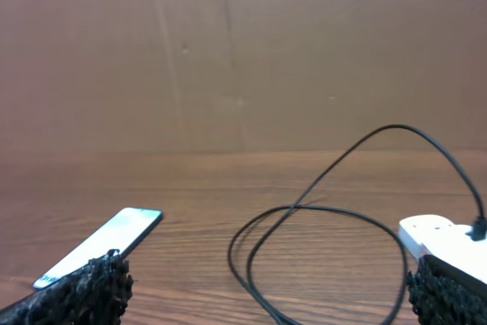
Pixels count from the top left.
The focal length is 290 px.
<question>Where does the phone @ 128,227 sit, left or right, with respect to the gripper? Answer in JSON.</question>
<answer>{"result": "left"}</answer>
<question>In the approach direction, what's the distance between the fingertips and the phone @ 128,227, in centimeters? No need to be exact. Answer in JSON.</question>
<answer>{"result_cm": 27}</answer>
